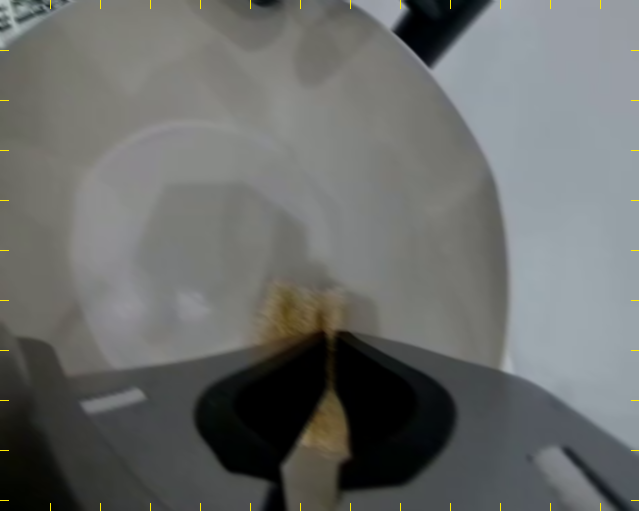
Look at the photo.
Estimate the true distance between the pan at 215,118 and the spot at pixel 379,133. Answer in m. 0.113
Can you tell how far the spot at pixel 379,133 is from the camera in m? 0.109
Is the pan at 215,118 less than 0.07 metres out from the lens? no
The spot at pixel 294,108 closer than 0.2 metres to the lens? yes
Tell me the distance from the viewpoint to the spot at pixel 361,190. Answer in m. 0.128
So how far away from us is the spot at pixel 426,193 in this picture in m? 0.109
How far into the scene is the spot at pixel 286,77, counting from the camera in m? 0.107
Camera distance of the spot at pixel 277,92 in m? 0.113
